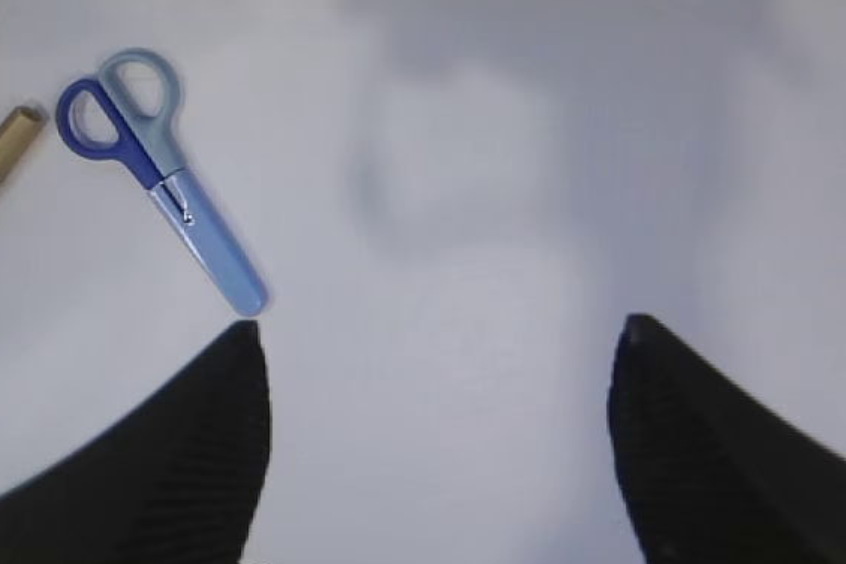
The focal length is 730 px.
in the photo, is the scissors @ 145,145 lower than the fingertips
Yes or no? No
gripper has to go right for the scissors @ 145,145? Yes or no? No
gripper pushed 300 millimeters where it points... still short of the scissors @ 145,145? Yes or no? No
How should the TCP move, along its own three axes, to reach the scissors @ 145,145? Left 119 millimeters, then down 41 millimeters, then forward 194 millimeters
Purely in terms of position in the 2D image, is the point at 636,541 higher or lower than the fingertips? Lower
